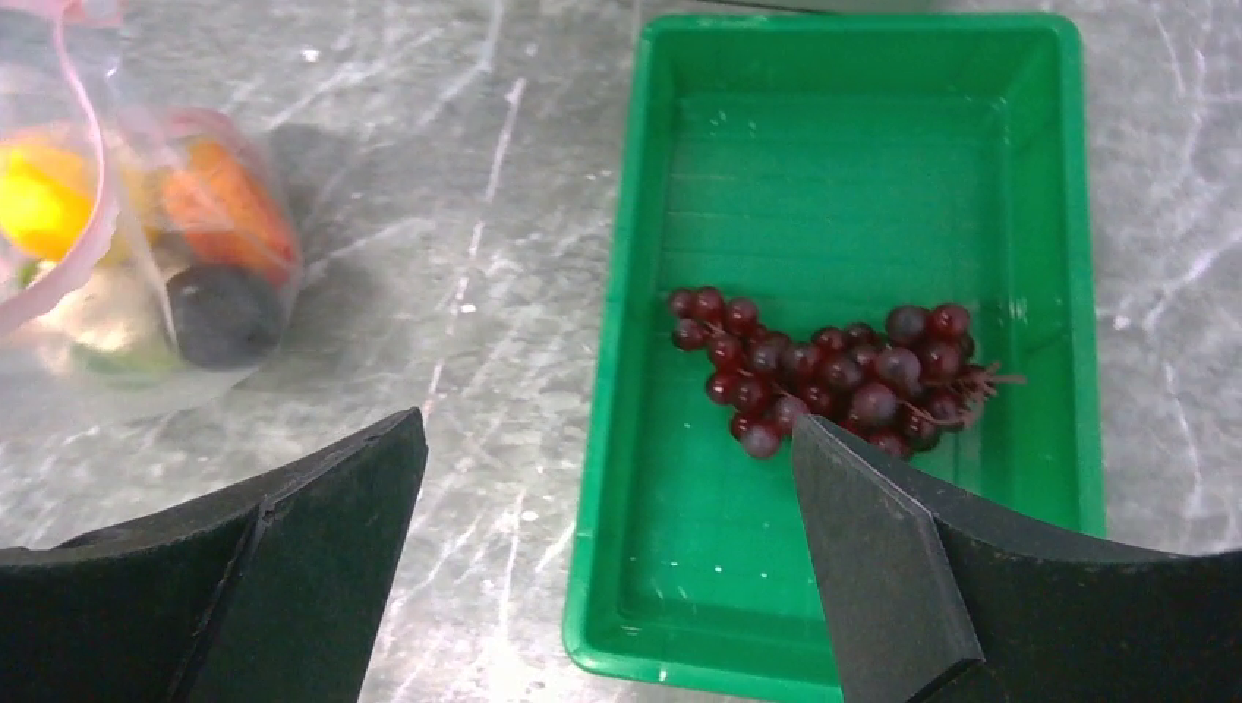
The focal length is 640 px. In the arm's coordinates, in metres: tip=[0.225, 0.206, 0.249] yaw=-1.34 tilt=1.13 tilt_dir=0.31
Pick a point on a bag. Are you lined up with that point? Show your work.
Bag: pixel (153, 252)
Where the gripper would land if it went straight down: (695, 479)
Error right in the image ≈ -0.266 m
Error up in the image ≈ 0.111 m
Image right, in the arm's axes = (cos(yaw), sin(yaw)) = (cos(-1.34), sin(-1.34)) = (0.229, -0.973)
Image up, in the arm's axes = (-sin(yaw), cos(yaw)) = (0.973, 0.229)
Move = error right × image right + error up × image up = -0.266 × (0.229, -0.973) + 0.111 × (0.973, 0.229) = (0.047, 0.284) m
New position = tip + move = (0.225, 0.206) + (0.047, 0.284) = (0.272, 0.490) m
Length of the move = √(0.047² + 0.284²) = 0.288 m
Lined up (within 0.02 m)? 0.288 ≥ 0.02, so no
